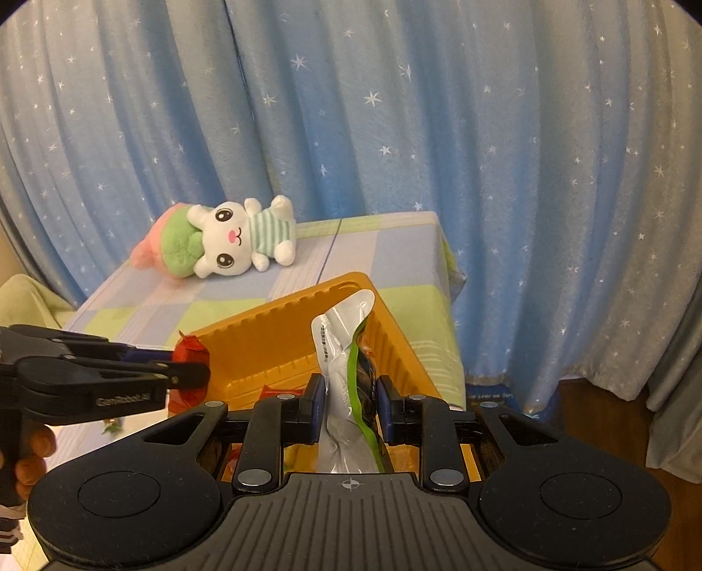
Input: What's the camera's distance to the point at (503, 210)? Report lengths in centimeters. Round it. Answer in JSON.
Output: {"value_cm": 65}
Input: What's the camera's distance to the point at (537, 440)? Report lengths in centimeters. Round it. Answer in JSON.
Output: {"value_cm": 7}
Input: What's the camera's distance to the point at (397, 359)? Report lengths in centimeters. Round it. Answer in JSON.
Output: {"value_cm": 25}
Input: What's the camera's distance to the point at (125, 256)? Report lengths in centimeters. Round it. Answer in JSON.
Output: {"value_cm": 91}
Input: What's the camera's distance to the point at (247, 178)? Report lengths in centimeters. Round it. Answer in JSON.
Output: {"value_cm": 62}
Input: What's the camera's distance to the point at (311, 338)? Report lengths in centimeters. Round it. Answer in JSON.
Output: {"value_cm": 35}
